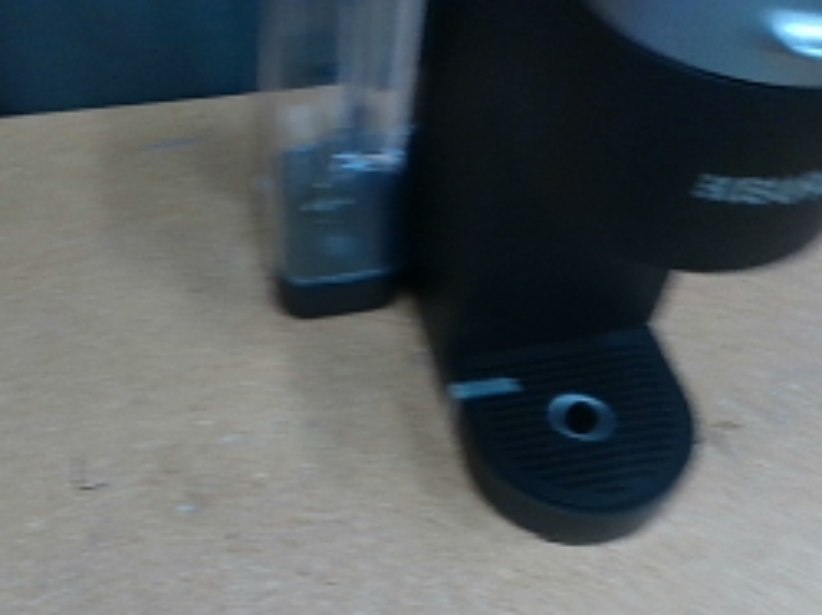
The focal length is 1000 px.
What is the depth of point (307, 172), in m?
0.516
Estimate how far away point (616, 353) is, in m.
0.542
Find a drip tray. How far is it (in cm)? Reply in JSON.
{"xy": [577, 429], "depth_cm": 51.6}
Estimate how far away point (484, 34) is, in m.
0.399
